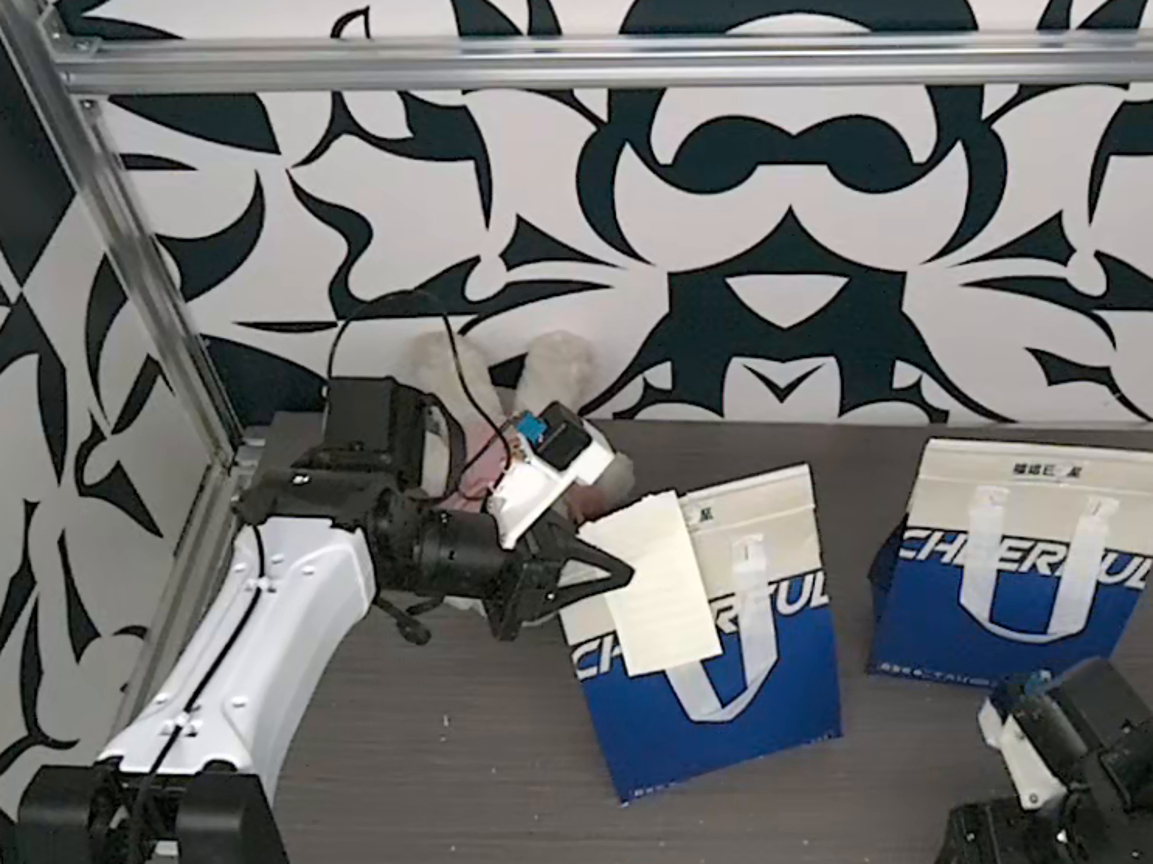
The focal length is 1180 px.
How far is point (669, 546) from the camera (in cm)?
81.8
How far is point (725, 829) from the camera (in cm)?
94.8
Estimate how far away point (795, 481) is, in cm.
82.0
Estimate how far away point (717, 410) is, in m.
1.261
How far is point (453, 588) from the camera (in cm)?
74.7
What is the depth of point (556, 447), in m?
0.725
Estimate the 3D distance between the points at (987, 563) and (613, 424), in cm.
49.2
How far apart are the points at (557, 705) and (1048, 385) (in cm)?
65.7
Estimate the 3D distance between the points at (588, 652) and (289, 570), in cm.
29.0
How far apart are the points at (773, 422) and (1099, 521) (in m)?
0.452
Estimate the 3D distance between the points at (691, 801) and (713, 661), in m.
0.170
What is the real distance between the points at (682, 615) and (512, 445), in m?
0.179
